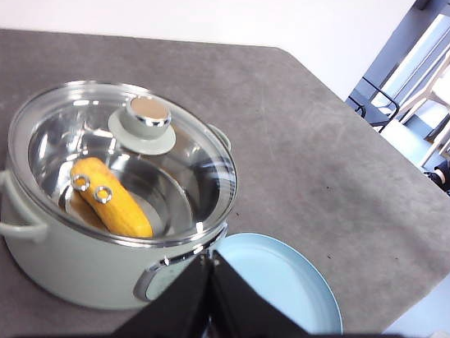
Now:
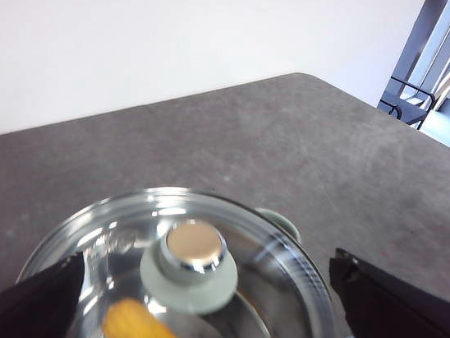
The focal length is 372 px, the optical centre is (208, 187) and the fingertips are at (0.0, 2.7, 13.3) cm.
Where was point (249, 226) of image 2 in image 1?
[192, 128]
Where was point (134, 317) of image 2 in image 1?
[96, 166]
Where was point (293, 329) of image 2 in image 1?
[205, 203]
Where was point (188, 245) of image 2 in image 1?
[144, 109]
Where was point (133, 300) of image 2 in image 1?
[98, 159]
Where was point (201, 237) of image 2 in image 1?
[155, 107]
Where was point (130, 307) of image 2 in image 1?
[94, 161]
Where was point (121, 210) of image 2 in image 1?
[102, 94]
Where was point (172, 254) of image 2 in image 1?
[133, 111]
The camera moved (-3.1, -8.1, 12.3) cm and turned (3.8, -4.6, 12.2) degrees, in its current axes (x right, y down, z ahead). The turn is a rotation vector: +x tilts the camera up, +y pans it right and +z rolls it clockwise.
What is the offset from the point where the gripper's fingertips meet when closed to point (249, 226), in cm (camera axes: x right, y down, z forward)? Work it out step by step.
Match in image 1: (192, 128)
Lens distortion: small
Corrected for the turn = (192, 128) rotated by (-3.8, 4.6, -12.2) degrees = (212, 154)
Shift in y = 154 − 226 = -72 px
Pixels from centre = 154 − 187 = -33 px
Depth = (focal length × move down − pixels from centre × move ahead) ÷ shift = (372 × (-8.1) − (-33) × 12.3) ÷ (-72) = (-3013.2 − (-405.9)) ÷ (-72) = -2607.3 ÷ (-72) = 36.2 cm
Right of the camera = (x − centre x) × depth ÷ focal length = (249 − 208) × 36.2 ÷ 372 = 4.0 cm
Down from the camera = (y − centre y) × depth ÷ focal length = (226 − 187) × 36.2 ÷ 372 = 3.8 cm
Offset = (right, down, depth) − fingertips = (4.0, 3.8, 36.2) − (0.0, 2.7, 13.3) = (4.0, 1.1, 22.9) cm
Would closing now pinch that exact spot? no
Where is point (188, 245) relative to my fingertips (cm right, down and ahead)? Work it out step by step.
Match in image 1: (144, 109)
Lens distortion: small
Corrected for the turn = (144, 109) rotated by (-3.8, 4.6, -12.2) degrees = (163, 147)
Shift in y = 147 − 245 = -98 px
Pixels from centre = 147 − 187 = -40 px
Depth = (focal length × move down − pixels from centre × move ahead) ÷ shift = (372 × (-8.1) − (-40) × 12.3) ÷ (-98) = (-3013.2 − (-492)) ÷ (-98) = -2521.2 ÷ (-98) = 25.7 cm
Right of the camera = (x − centre x) × depth ÷ focal length = (188 − 208) × 25.7 ÷ 372 = -1.4 cm
Down from the camera = (y − centre y) × depth ÷ focal length = (245 − 187) × 25.7 ÷ 372 = 4.0 cm
Offset = (right, down, depth) − fingertips = (-1.4, 4.0, 25.7) − (0.0, 2.7, 13.3) = (-1.4, 1.3, 12.4) cm
Would closing now pinch that exact spot? no
